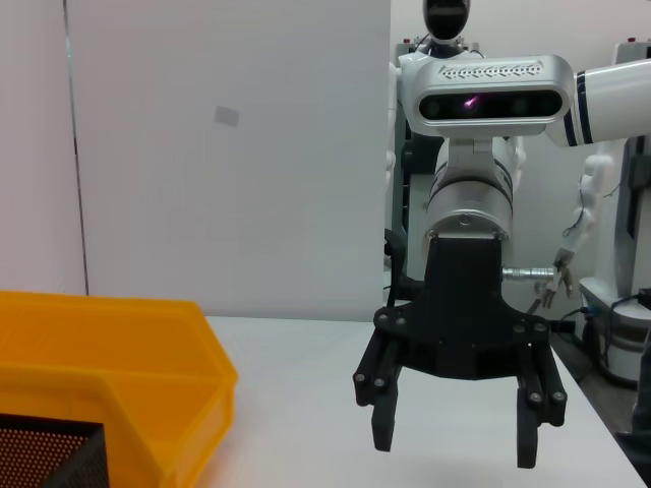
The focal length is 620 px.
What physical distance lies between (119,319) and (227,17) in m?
0.427

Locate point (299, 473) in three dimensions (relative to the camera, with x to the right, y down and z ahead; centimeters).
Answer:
(-1.5, 17.2, 47.3)

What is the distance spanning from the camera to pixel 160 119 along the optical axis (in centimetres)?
78.8

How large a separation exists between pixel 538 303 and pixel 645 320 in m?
0.472

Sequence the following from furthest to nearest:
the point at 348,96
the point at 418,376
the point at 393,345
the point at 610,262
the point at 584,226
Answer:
the point at 610,262 → the point at 584,226 → the point at 348,96 → the point at 418,376 → the point at 393,345

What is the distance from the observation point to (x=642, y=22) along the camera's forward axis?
8.232ft

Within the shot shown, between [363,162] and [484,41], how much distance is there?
6.577 ft

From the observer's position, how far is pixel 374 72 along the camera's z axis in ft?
2.485

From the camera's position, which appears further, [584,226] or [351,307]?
[584,226]

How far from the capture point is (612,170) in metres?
2.349

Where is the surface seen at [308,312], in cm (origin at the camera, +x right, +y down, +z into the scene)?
(-1.3, 8.9, 82.7)

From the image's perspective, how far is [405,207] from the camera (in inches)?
100.55

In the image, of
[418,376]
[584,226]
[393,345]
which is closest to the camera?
[393,345]

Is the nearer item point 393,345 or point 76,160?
point 393,345

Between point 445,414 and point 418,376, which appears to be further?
point 418,376

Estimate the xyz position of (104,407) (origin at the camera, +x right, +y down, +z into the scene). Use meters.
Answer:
(-0.125, 0.094, 0.365)

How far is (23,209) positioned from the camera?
70.1 centimetres

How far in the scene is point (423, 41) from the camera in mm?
2287

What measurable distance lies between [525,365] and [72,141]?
656 mm

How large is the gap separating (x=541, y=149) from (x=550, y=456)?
2.354m

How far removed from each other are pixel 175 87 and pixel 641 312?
2.200m

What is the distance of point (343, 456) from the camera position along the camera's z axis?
19.53 inches

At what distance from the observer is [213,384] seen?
488 millimetres
